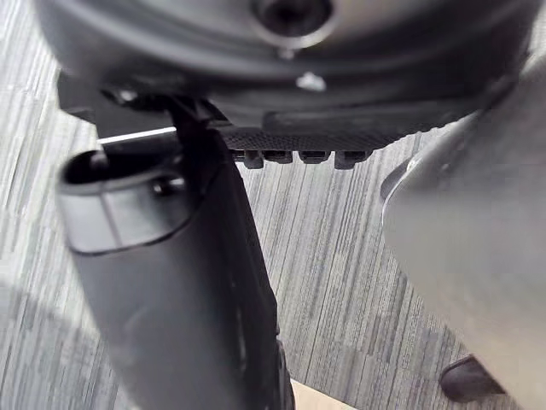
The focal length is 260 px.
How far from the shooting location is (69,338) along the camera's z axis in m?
0.858

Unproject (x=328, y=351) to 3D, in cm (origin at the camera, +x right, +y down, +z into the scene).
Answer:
(12.9, 35.4, 64.4)

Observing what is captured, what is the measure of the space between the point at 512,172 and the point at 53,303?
122.5cm

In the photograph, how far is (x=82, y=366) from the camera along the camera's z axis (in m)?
0.833

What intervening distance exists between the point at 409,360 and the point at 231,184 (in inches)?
27.27

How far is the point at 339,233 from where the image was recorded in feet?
2.160

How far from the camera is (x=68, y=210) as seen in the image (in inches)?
1.72

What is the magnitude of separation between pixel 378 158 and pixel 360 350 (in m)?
0.468

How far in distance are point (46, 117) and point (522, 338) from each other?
133.2 centimetres

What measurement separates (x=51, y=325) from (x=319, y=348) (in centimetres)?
92.4

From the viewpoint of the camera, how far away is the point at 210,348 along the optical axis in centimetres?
5.4

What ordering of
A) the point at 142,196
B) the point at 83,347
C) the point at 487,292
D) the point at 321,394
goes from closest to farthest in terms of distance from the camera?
the point at 142,196, the point at 487,292, the point at 321,394, the point at 83,347

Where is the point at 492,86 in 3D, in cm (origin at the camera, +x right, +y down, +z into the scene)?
(4.3, -2.4, 5.1)

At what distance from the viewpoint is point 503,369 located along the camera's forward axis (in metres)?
0.091

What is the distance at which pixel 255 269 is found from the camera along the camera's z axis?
0.067m

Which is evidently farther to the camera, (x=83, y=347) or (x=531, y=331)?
(x=83, y=347)

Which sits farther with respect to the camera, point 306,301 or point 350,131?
point 306,301

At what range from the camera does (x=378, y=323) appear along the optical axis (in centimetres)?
61.0

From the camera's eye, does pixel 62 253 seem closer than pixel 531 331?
No

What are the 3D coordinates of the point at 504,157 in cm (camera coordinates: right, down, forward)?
(6.9, -1.6, 7.7)

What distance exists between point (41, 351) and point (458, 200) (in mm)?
1314

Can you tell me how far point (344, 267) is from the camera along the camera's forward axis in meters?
0.647

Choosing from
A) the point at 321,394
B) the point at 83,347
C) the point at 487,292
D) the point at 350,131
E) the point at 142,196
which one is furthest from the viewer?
the point at 83,347
